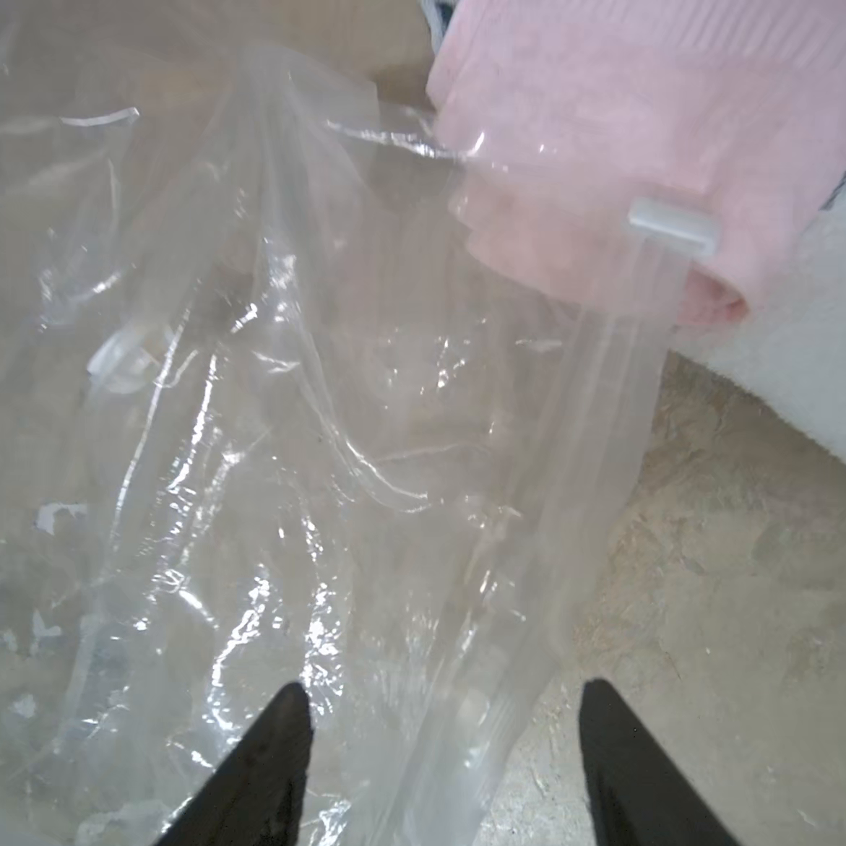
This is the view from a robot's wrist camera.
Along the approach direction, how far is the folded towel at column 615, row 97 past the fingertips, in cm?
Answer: 16.8 cm forward.
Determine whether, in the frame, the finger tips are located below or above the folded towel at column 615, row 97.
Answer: In the frame, the finger tips are below the folded towel at column 615, row 97.
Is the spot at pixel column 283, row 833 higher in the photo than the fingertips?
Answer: No.
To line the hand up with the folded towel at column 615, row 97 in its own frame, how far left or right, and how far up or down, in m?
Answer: It's 0.068 m right and 0.113 m up in the gripper's frame.
